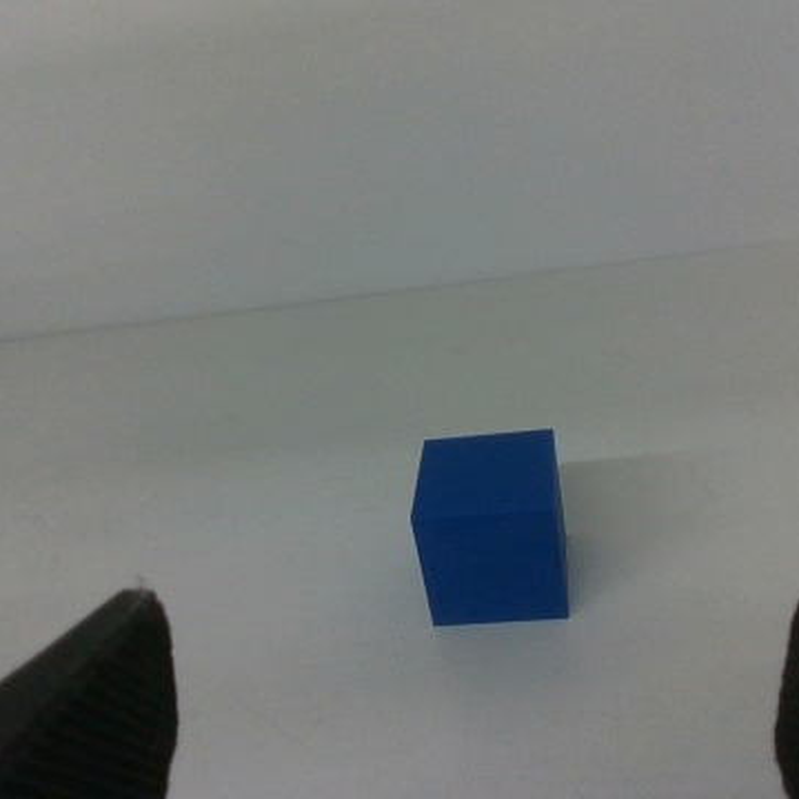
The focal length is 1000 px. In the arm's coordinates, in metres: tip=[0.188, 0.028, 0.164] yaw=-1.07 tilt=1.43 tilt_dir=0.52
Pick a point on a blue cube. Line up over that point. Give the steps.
Blue cube: at (489, 527)
Going straight down, the gripper lands: below the image
Error right in the image: about 0.000 m
Error up in the image: about 0.185 m
Image right, in the arm's axes = (cos(yaw), sin(yaw)) = (cos(-1.07), sin(-1.07)) = (0.480, -0.877)
Image up, in the arm's axes = (-sin(yaw), cos(yaw)) = (0.877, 0.480)
Move = error right * image right + error up * image up = 0.000 * (0.480, -0.877) + 0.185 * (0.877, 0.480) = (0.162, 0.089) m
Target = tip + move = (0.188, 0.028) + (0.162, 0.089) = (0.350, 0.117) m
Length of the move = sqrt(0.162^2 + 0.089^2) = 0.185 m
Lined up to begin with (within 0.02 m)? 0.185 >= 0.02, so no
